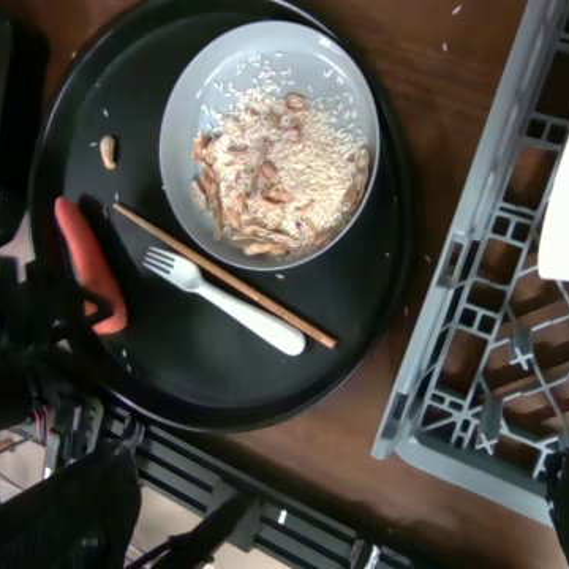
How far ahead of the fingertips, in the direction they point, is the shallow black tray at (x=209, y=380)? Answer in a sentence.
The shallow black tray at (x=209, y=380) is 0.300 m ahead.
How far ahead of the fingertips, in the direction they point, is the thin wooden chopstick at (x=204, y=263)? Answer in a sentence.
The thin wooden chopstick at (x=204, y=263) is 0.331 m ahead.
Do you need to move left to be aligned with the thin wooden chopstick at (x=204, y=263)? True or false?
True
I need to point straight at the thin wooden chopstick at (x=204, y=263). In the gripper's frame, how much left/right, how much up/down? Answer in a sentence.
The alignment correction needed for the thin wooden chopstick at (x=204, y=263) in the gripper's frame is 0.123 m to the left and 0.093 m down.
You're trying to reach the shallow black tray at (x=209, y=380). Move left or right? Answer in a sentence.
I'd say left.
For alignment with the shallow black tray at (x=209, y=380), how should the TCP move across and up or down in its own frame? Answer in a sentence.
In the gripper's own frame, pointing the fingers straight at the shallow black tray at (x=209, y=380) calls for a shift of 0.122 m to the left and 0.191 m down.
